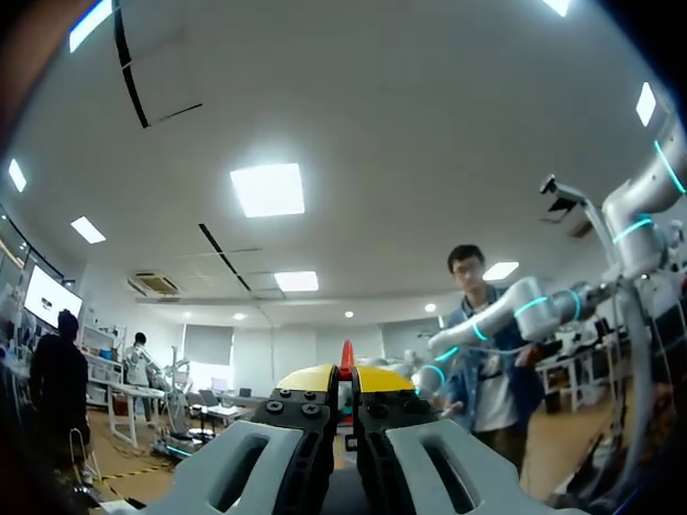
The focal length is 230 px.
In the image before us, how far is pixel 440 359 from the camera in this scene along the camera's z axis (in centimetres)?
74.1

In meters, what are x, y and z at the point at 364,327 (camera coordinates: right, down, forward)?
(0.506, 1.712, 5.482)

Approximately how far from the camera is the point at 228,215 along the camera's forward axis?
83.49 inches

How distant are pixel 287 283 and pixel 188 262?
153.8 cm

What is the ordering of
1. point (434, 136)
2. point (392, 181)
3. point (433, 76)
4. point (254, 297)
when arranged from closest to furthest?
point (433, 76), point (434, 136), point (392, 181), point (254, 297)

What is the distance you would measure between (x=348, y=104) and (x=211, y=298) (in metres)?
3.98

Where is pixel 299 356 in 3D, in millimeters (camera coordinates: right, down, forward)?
(-1049, 2330, 5092)

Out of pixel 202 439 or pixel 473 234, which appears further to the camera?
pixel 473 234

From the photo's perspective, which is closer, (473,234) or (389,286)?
(473,234)

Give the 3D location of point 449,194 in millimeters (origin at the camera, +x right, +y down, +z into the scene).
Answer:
(1052, -637, 2110)

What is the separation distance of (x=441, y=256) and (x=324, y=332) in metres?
3.44

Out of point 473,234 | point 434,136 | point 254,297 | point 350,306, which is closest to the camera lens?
point 434,136

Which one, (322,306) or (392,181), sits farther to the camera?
(322,306)

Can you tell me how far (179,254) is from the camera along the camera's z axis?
8.338 ft

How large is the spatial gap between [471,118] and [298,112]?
1.26m

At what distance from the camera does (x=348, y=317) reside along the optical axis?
4.99 meters

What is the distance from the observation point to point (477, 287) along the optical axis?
101.8 cm

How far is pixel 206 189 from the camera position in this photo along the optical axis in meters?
1.77

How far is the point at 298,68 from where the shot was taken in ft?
3.40

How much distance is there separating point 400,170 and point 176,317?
19.583ft

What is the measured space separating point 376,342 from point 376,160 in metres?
4.55

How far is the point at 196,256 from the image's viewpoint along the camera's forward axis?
2.63 m

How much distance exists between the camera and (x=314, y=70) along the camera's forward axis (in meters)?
1.07
